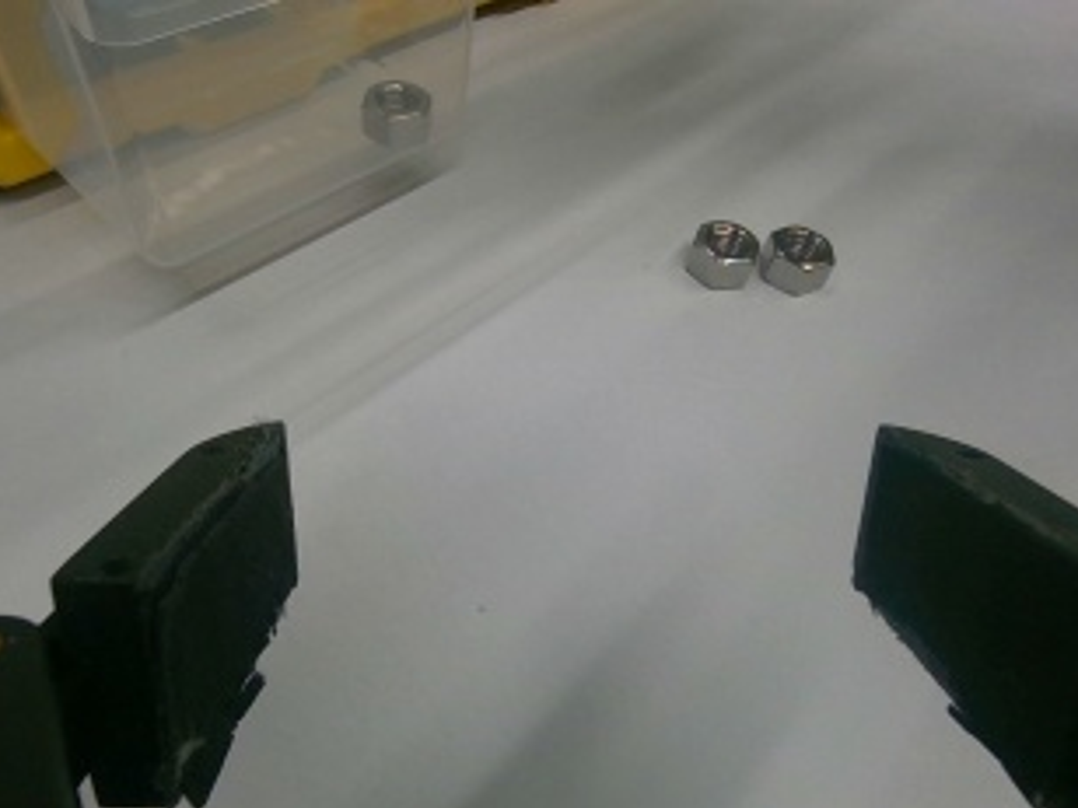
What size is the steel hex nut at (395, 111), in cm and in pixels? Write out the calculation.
True span ≈ 2.1 cm
Edge pixels: (395, 82), (395, 148)
Span in the image = 148 - 82 = 66 px
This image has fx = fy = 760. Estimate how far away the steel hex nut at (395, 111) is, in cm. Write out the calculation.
Distance = focal length · true span / span in the image = 760 · 2.1 / 66 = 24.2 cm
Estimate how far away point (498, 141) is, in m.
0.30
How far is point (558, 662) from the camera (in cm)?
17.9
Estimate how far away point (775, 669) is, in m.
0.18
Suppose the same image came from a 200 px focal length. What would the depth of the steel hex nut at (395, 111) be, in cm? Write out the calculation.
Distance = focal length · true span / span in the image = 200 · 2.1 / 66 = 6.4 cm
